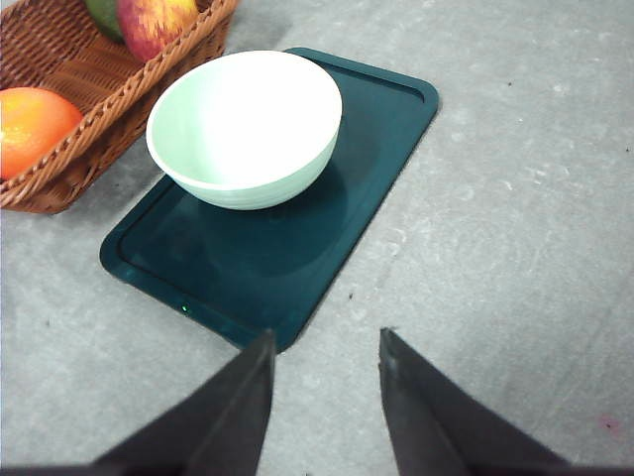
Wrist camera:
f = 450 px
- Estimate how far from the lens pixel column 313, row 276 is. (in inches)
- approximately 11.7 inches
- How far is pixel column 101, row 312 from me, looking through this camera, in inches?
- approximately 11.9 inches
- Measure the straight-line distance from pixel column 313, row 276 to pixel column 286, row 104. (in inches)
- approximately 5.5 inches
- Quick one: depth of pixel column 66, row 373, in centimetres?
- approximately 28.2 centimetres
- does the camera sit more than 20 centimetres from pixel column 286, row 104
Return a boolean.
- true
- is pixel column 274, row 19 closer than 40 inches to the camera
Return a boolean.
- true
